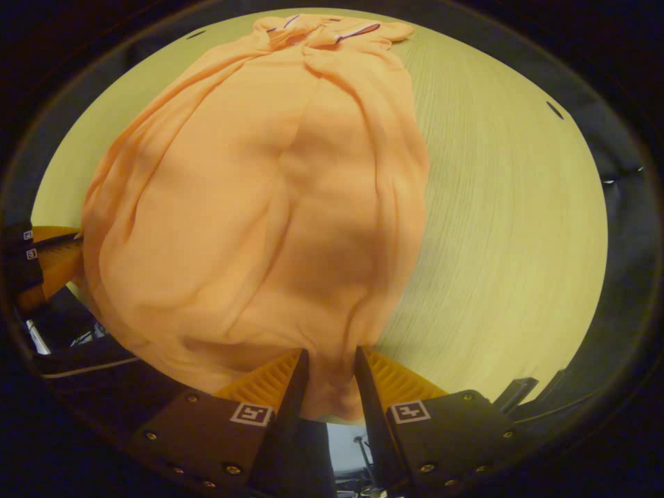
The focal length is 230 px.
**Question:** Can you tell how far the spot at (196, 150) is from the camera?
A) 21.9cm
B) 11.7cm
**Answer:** B)

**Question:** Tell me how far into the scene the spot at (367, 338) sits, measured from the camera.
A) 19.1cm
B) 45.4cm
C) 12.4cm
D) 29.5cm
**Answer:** C)

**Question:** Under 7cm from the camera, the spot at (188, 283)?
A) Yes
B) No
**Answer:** B)

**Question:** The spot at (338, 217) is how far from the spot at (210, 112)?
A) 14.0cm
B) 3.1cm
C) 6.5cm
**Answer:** A)

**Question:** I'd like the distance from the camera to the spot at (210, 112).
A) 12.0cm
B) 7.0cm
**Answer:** A)

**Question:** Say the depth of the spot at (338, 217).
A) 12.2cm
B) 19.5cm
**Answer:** A)

